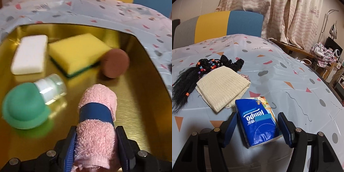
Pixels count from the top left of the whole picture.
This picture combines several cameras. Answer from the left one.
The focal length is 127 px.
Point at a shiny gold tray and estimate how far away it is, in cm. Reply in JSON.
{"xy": [141, 95], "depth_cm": 22.7}
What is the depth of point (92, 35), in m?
0.247
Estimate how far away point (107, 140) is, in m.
0.095
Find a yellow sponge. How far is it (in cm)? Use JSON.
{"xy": [76, 52], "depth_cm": 20.3}
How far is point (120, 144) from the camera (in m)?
0.090
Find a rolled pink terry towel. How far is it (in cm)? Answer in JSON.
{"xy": [96, 129], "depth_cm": 10.0}
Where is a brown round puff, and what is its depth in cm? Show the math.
Pixel: (115, 62)
Edges: (105, 53), (123, 73)
Apparent size = sqrt((123 - 105)**2 + (73 - 53)**2) = 27 px
True size ~ 4.7 cm
Distance from the camera = focal length * true size / apparent size = 127 * 4.7 / 27 = 22.1 cm
